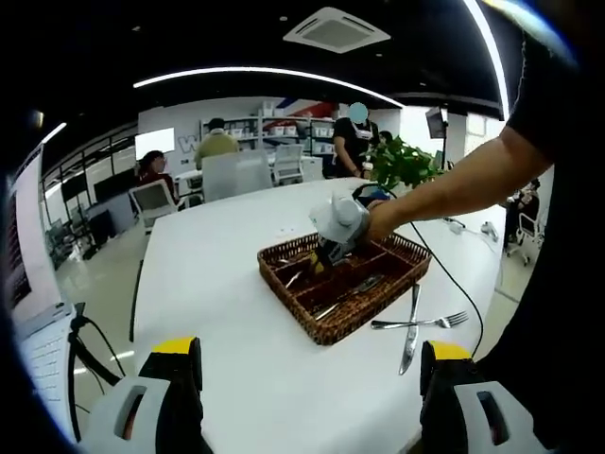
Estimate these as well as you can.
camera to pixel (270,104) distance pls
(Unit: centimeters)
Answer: 432.2 centimeters
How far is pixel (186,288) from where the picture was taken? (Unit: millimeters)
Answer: 393 millimeters
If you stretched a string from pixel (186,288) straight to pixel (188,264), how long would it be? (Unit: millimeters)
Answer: 109 millimeters
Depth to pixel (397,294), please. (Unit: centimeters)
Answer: 36.8 centimeters
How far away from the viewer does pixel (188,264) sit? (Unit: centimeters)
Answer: 47.8 centimeters
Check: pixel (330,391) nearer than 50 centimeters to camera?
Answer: yes
